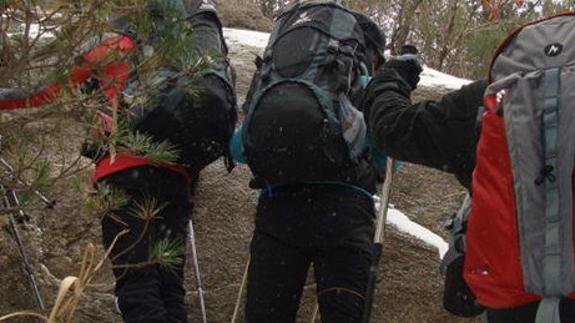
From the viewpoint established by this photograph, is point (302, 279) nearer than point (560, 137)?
No

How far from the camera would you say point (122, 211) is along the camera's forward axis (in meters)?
3.81

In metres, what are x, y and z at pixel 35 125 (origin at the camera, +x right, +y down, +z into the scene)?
(-0.84, -0.12, 2.71)

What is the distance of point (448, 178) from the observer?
6141mm

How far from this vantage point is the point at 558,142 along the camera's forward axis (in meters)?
2.07

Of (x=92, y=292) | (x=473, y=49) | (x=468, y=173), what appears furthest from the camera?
(x=473, y=49)

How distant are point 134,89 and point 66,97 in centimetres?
20

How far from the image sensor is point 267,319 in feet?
12.1

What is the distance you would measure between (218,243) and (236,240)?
11 centimetres

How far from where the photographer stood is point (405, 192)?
6010mm

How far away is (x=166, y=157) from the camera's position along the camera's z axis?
9.25 ft

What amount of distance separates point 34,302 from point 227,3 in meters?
6.23

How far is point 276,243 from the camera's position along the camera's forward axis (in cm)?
378

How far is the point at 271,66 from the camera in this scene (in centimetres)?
372

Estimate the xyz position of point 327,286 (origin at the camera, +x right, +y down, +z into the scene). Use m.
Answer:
(0.18, 0.57, 3.70)

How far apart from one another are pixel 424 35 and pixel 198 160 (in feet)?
29.7

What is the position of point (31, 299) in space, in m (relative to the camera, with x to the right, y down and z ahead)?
(-1.48, 0.80, 4.70)

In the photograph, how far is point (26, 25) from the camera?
2060mm

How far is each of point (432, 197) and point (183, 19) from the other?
157 inches

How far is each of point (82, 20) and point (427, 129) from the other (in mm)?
1094

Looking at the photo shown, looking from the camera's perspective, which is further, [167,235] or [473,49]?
[473,49]

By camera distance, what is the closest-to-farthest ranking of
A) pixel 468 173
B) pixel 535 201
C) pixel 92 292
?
1. pixel 535 201
2. pixel 468 173
3. pixel 92 292

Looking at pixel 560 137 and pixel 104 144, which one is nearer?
pixel 560 137
